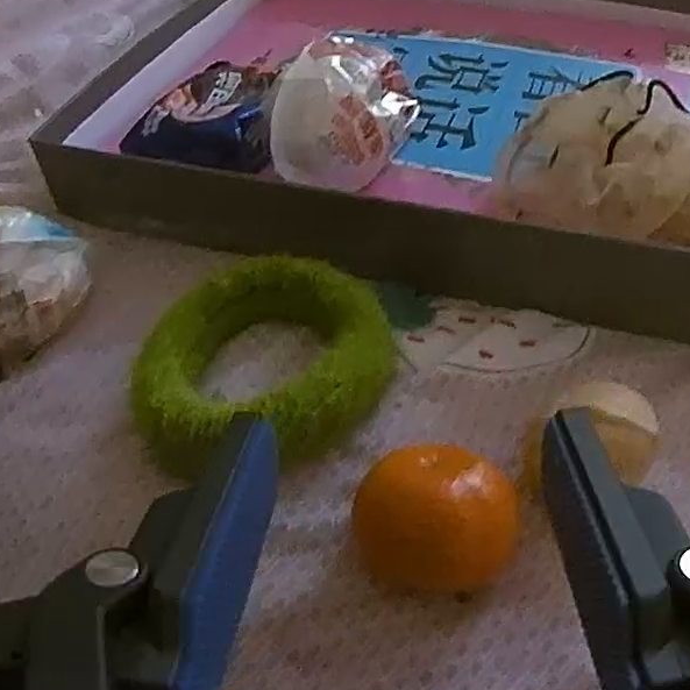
Suppose the smaller orange at (431, 518) gets towed away from the beige round fruit at (625, 422). Which side of the smaller orange at (431, 518) is at the front, left or right? Return JSON.
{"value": "left"}
An arrow drawn on the photo from the beige round fruit at (625, 422) to the smaller orange at (431, 518) points which way horizontally, right or left? Return JSON.
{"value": "left"}
